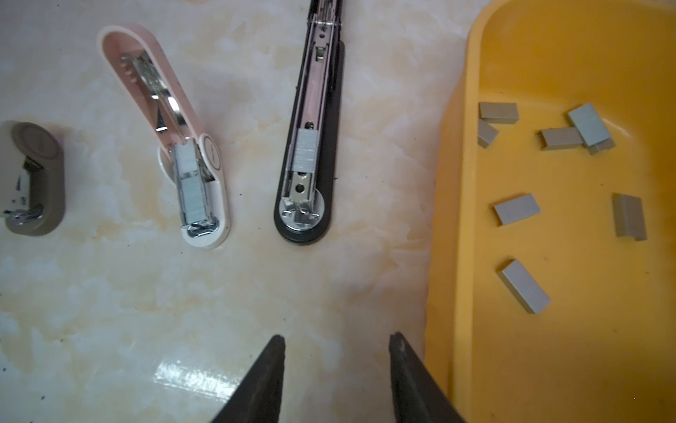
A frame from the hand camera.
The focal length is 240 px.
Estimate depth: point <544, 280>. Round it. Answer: 0.14 m
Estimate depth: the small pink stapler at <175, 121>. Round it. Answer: 0.14 m
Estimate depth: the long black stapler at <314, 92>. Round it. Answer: 0.15 m
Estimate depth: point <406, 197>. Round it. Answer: 0.16 m
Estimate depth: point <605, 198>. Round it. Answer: 0.16 m
